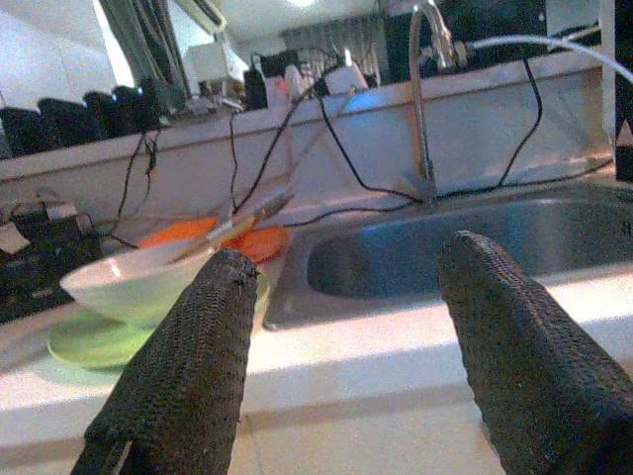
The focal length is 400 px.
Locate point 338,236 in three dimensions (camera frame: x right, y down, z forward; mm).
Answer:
(35, -5, 717)

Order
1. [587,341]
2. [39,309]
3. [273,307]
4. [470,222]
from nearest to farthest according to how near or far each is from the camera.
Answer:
[587,341]
[273,307]
[39,309]
[470,222]

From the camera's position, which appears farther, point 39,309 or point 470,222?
point 470,222

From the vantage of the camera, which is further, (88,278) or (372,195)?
(372,195)

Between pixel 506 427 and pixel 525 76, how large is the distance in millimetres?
819

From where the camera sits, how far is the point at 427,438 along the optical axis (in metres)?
0.326

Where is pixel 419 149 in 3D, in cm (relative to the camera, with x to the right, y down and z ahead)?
(19.2, -16.9, 75.5)

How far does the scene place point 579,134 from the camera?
793mm

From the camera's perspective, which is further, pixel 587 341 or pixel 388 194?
pixel 388 194

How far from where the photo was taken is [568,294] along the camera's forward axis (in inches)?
12.86

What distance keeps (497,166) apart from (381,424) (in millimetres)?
656

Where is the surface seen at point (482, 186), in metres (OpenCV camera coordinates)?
(0.335, -0.107, 0.814)

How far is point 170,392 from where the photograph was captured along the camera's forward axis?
61 mm

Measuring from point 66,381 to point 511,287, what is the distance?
387 mm

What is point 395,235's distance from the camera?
73.2cm

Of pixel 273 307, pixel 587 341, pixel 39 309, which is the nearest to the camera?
pixel 587 341

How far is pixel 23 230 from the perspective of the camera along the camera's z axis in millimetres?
735

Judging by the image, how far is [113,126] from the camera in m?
0.866

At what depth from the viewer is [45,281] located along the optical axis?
59.0 centimetres

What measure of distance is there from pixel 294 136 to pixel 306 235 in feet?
0.682

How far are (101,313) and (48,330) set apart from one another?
0.157 meters

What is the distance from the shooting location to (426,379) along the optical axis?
30.0 centimetres

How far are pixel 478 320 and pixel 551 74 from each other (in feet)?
2.727
